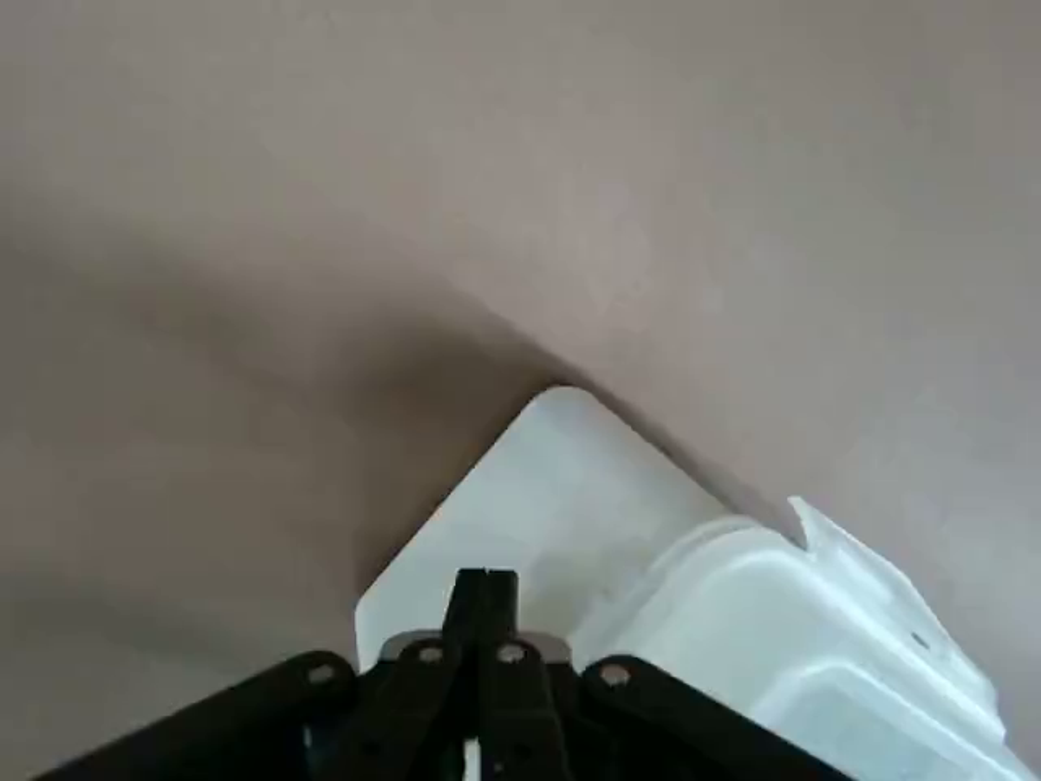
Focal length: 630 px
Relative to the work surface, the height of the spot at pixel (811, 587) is 11.6 cm.
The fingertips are 8.7 cm off the work surface.
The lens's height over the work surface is 20.0 cm.
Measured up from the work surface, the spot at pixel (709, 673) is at 12.4 cm.
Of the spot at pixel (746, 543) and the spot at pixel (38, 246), the spot at pixel (746, 543) is higher.
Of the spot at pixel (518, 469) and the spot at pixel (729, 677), the spot at pixel (518, 469) is lower.
